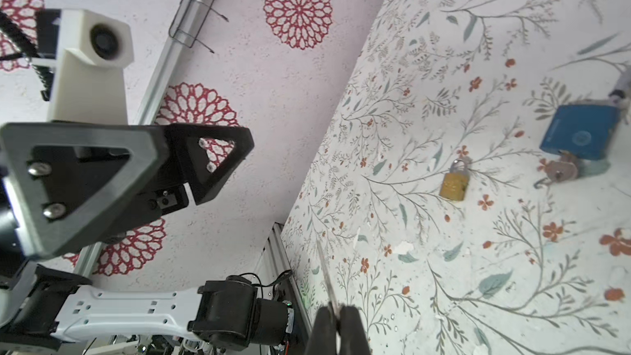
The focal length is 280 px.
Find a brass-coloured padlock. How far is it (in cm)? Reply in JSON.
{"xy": [457, 178], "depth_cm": 27.8}
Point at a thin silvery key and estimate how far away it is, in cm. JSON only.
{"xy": [321, 253], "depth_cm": 45.4}
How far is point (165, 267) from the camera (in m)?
0.685
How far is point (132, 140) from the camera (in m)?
0.135
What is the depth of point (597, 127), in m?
0.188
